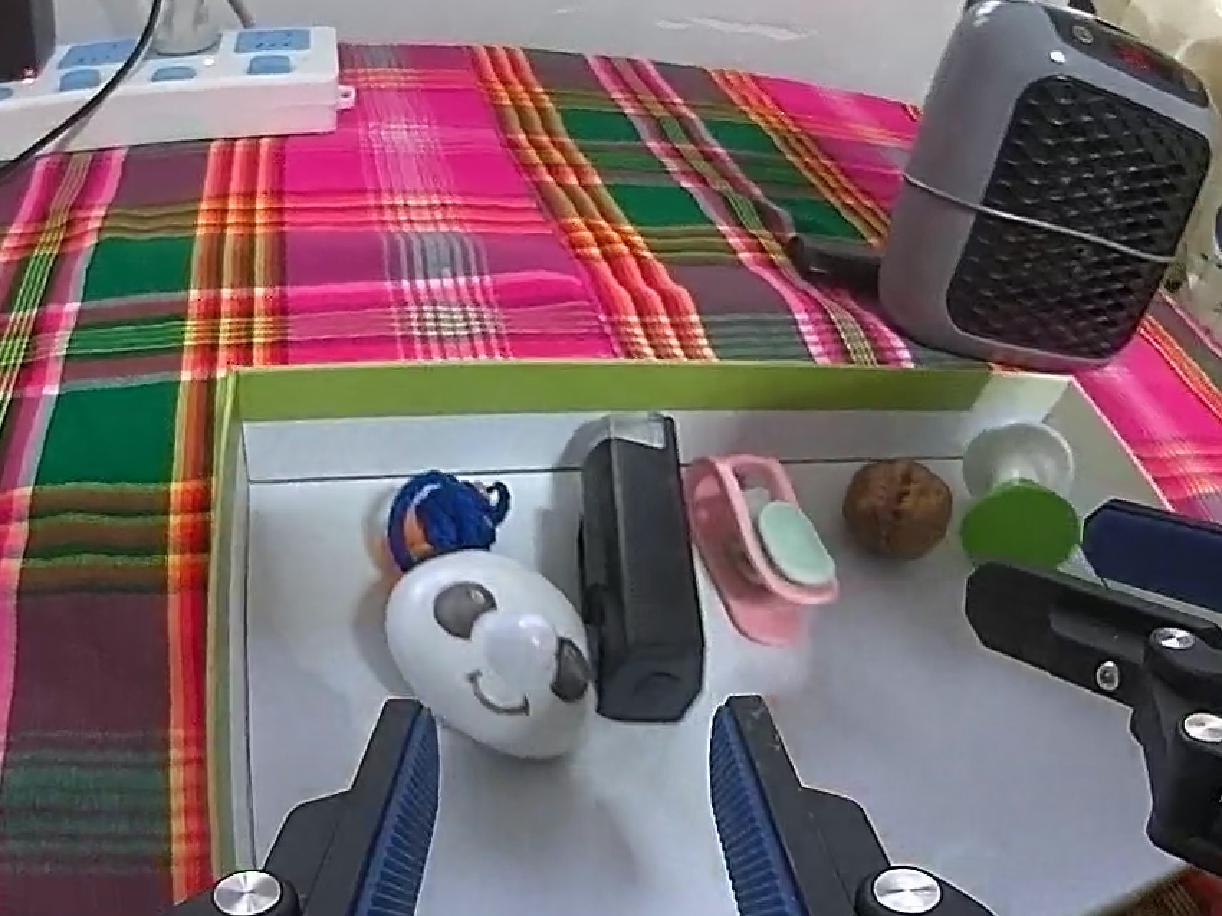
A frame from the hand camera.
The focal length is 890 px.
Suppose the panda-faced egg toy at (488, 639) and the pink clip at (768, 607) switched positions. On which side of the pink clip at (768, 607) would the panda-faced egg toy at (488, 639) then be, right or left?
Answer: Right.
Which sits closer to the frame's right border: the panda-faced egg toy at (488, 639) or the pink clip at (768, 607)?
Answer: The pink clip.
